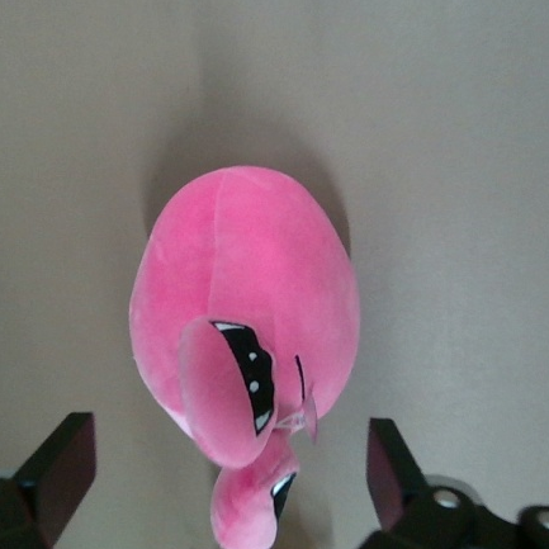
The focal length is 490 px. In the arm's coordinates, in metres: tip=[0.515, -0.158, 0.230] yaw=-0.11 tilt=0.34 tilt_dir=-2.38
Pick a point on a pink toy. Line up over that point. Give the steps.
Pink toy: pixel (246, 306)
Spot straight below the gripper: (252, 399)
Error right in the image: about -0.011 m
Error up in the image: about 0.022 m
Image right, in the arm's axes = (cos(yaw), sin(yaw)) = (cos(-0.11), sin(-0.11)) = (0.994, -0.110)
Image up, in the arm's axes = (-sin(yaw), cos(yaw)) = (0.110, 0.994)
Move = error right * image right + error up * image up = -0.011 * (0.994, -0.110) + 0.022 * (0.110, 0.994) = (-0.009, 0.023) m
Target = tip + move = (0.515, -0.158) + (-0.009, 0.023) = (0.506, -0.135) m
Length of the move = sqrt((-0.009)^2 + 0.023^2) = 0.025 m
Lined up before moving (within 0.02 m)? 0.025 >= 0.02, so no
